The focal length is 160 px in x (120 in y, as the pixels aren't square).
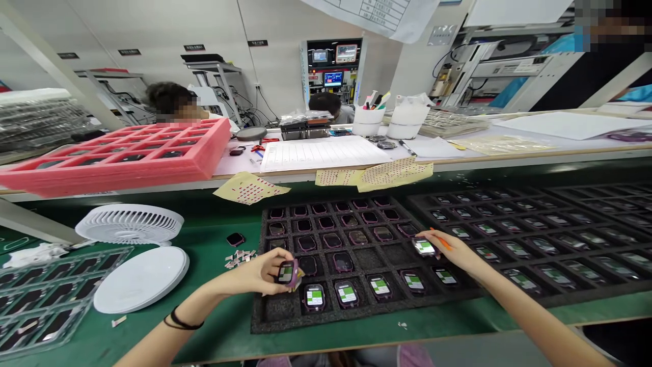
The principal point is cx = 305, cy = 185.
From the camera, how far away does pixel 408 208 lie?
507mm

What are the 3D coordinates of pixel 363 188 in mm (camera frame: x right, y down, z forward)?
(155, 12, 436)

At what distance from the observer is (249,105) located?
2770 millimetres

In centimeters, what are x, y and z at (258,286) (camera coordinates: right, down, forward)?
(-6.8, 19.8, 23.8)

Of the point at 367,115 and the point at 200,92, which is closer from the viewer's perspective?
the point at 367,115

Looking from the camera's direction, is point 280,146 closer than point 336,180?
No

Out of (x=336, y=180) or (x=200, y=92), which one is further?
(x=200, y=92)

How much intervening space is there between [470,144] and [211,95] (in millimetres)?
2414

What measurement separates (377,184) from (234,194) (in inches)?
14.72

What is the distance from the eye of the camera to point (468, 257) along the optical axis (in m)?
0.288

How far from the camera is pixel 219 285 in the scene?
23.8 cm

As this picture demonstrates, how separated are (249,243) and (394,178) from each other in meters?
0.455

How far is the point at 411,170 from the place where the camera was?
396 millimetres

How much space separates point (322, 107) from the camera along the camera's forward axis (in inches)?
36.31

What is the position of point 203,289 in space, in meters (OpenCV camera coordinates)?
(-0.149, 0.203, 0.237)

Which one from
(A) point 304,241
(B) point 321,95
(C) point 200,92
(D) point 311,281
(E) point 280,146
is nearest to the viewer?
(D) point 311,281

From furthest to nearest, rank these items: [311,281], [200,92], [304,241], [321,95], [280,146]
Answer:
1. [200,92]
2. [321,95]
3. [280,146]
4. [304,241]
5. [311,281]

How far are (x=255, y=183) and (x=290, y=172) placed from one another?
9.5 centimetres

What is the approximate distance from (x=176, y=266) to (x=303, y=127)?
59.9cm

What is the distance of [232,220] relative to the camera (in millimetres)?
978

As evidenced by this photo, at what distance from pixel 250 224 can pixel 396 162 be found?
48.3cm

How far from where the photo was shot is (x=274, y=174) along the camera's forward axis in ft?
1.209

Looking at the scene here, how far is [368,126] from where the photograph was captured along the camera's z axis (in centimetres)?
52.3
